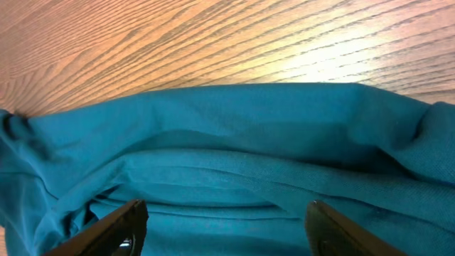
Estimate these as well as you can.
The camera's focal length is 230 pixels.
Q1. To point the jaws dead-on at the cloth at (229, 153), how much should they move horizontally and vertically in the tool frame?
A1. 0.003 m right, then 0.034 m down

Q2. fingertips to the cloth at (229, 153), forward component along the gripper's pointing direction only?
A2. 0.103 m

